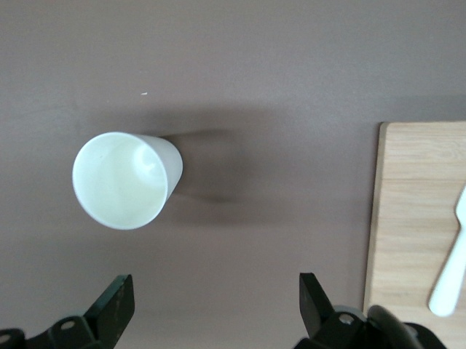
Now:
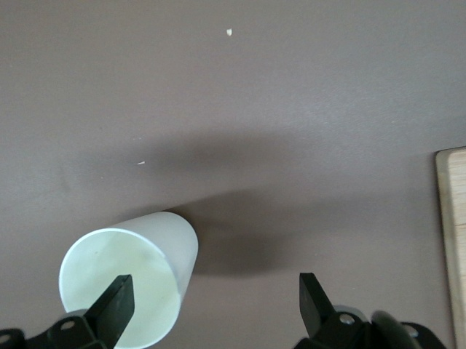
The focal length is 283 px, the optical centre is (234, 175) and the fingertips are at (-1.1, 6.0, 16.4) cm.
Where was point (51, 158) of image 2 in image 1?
[64, 76]
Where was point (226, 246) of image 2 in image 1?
[205, 173]
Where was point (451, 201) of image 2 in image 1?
[383, 160]
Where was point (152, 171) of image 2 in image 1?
[152, 102]
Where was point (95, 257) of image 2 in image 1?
[99, 161]
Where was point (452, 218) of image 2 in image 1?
[381, 174]
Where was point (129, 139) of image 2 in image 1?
[136, 71]
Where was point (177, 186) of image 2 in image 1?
[172, 118]
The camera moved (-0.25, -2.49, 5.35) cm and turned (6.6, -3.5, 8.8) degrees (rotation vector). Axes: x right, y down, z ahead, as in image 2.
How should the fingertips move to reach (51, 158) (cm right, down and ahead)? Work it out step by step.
Same point in image 1: (64, 76)
Lens distortion: small
With the camera's turn undone = (64, 76) rotated by (-6.6, 3.5, -8.8) degrees = (81, 138)
Parallax in x = 81 - 51 = 30 px
Pixels from centre = 81 - 234 = -153 px
Depth = (focal length * move right - pixels from centre * move ahead) / parallax = (283 * (-0.25) - (-153) * 5.35) / 30 = (-70.75 - (-818.55)) / 30 = 747.8 / 30 = 24.9 cm
Right of the camera: about -16.4 cm
Down from the camera: about -1.6 cm
Offset = (right, down, depth) - fingertips = (-16.4, -1.6, 24.9) - (-1.1, 6.0, 16.4) = (-15.3, -7.6, 8.5) cm
Would the fingertips close on that exact spot? no
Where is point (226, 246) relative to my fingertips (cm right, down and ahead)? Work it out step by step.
Same point in image 1: (205, 173)
Lens distortion: small
With the camera's turn undone = (205, 173) rotated by (-6.6, 3.5, -8.8) degrees = (225, 209)
Parallax in y = 209 - 246 = -37 px
Pixels from centre = 209 - 175 = 34 px
Depth = (focal length * move down - pixels from centre * move ahead) / parallax = (283 * (-2.49) - 34 * 5.35) / (-37) = (-704.67 - 181.9) / (-37) = -886.57 / (-37) = 24.0 cm
Right of the camera = (x - centre x) * depth / focal length = (226 - 234) * 24.0 / 283 = -0.7 cm
Down from the camera = (y - centre y) * depth / focal length = (246 - 175) * 24.0 / 283 = 6.0 cm
Offset = (right, down, depth) - fingertips = (-0.7, 6.0, 24.0) - (-1.1, 6.0, 16.4) = (0.4, 0.0, 7.6) cm
Would the fingertips close on that exact spot? no
